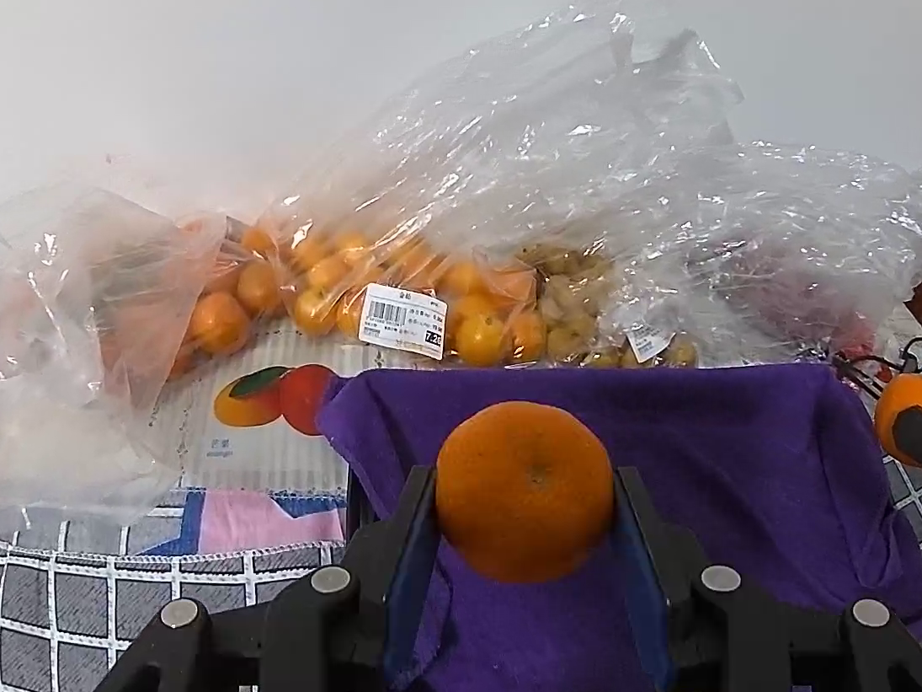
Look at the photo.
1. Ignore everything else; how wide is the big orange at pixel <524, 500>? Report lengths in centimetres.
A gripper closing on the big orange at pixel <524, 500> needs an opening of about 3.7 cm.
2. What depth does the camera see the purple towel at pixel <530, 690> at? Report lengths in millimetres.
In camera coordinates, the purple towel at pixel <530, 690> has a depth of 201 mm.
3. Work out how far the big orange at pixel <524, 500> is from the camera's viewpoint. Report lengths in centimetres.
From the lens, the big orange at pixel <524, 500> is about 9.8 cm away.
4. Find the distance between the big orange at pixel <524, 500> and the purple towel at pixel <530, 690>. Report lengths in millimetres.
The real-world distance between the big orange at pixel <524, 500> and the purple towel at pixel <530, 690> is approximately 163 mm.
